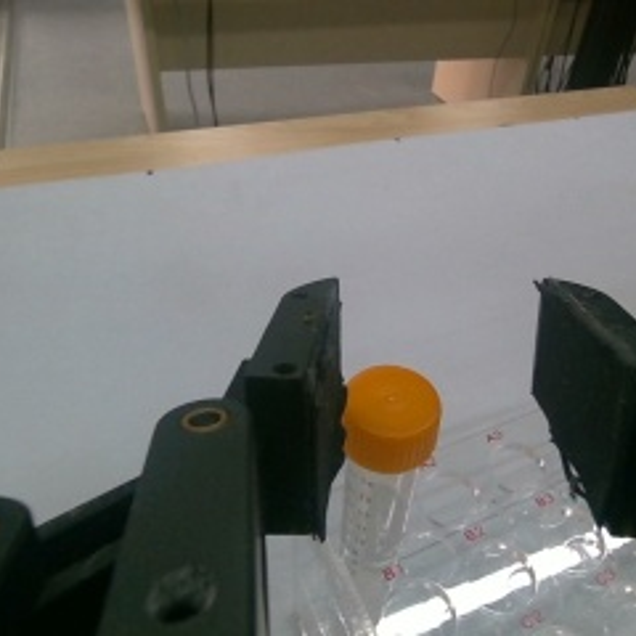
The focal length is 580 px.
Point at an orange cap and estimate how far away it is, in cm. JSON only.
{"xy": [390, 417], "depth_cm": 11.3}
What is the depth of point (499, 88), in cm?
186.3
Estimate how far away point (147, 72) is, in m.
1.492
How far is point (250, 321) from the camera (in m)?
0.301
